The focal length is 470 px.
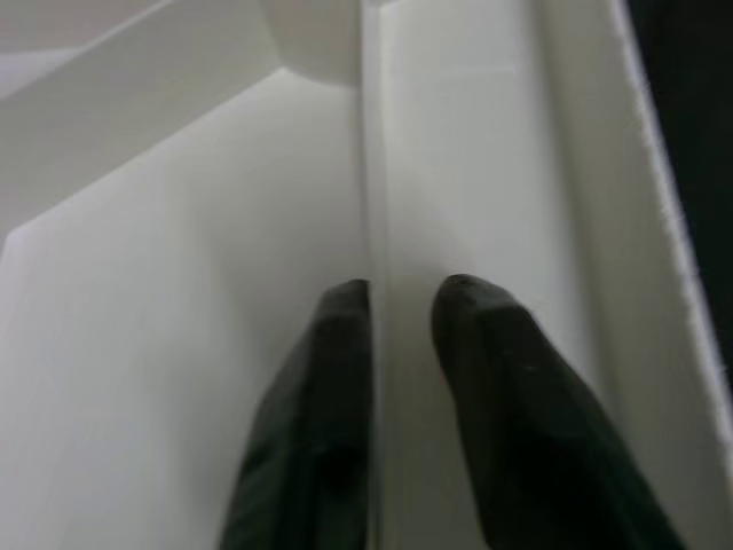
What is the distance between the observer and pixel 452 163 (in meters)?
0.12

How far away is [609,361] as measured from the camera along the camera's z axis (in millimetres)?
95

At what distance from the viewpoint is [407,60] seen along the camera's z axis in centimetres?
13.2

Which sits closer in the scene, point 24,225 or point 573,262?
point 573,262

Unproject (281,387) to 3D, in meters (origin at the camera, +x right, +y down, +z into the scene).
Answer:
(-0.013, 0.016, 0.065)

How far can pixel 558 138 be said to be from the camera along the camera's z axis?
0.385ft

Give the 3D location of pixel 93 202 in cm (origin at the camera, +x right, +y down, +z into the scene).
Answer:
(-8.9, -2.3, 14.8)

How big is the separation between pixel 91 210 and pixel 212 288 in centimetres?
5.6

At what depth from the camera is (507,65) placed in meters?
0.13

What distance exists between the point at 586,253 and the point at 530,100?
0.149 feet

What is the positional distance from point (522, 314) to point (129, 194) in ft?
0.42

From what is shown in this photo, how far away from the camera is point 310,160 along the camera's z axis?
13.1 centimetres

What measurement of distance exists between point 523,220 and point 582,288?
2.1cm

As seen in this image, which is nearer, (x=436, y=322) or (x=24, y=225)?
(x=436, y=322)

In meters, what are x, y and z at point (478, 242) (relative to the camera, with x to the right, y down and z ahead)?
(0.025, -0.008, 0.113)

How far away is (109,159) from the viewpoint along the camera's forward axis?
0.477ft

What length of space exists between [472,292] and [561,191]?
0.155 feet

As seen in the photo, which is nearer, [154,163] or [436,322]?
[436,322]

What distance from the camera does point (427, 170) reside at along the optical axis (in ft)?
0.40

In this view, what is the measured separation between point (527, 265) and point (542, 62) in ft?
0.19

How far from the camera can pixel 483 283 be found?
8.6cm
